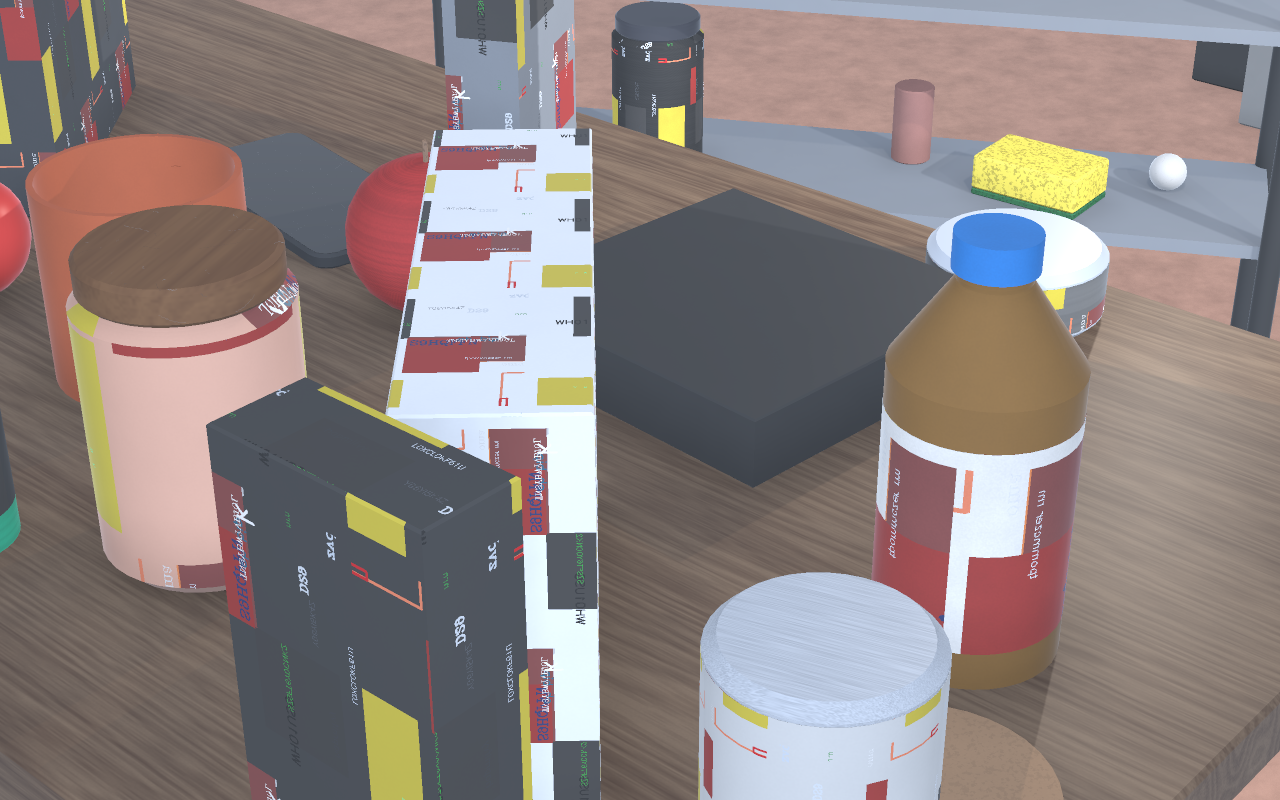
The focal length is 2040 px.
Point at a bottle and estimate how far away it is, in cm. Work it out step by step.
Location: (984, 456)
Opposite edges: (965, 688), (998, 213)
Size in the image = √((998 − 965)² + (688 − 213)²) = 476 px
Actual size ≈ 16.7 cm
Distance from the camera = focal length × actual size ÷ size in the image = 2040 × 16.7 ÷ 476 = 71.6 cm
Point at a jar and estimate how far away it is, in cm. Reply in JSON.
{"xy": [173, 368], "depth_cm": 71.6}
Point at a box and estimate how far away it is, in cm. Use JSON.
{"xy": [749, 331], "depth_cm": 88.5}
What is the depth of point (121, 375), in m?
0.720
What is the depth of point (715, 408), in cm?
83.2
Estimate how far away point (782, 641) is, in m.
0.534
